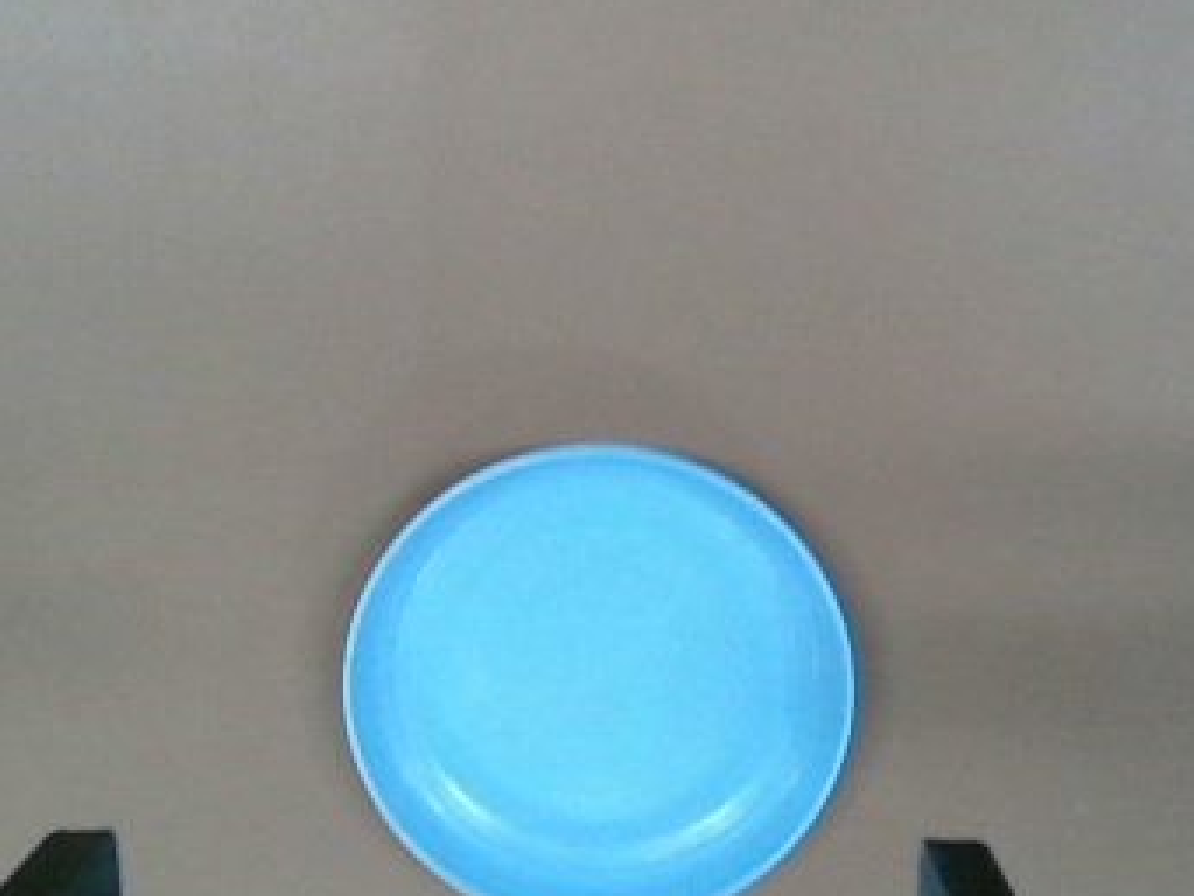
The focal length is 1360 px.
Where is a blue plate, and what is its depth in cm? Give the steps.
Location: (600, 652)
Endpoints: (344, 687), (852, 687)
Size in pixels = 852 - 344 = 508 px
Actual size ≈ 19.7 cm
Depth = focal length * actual size / size in pixels = 1360 * 19.7 / 508 = 52.7 cm
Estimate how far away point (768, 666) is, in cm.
53.0
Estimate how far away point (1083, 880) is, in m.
0.55
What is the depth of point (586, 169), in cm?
51.2
